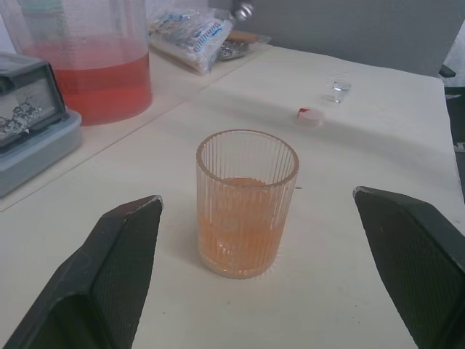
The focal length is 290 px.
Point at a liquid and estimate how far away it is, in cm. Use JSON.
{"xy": [240, 236], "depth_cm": 19.5}
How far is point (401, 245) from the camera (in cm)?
7.5
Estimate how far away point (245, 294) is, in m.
0.212
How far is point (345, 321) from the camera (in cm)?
19.8
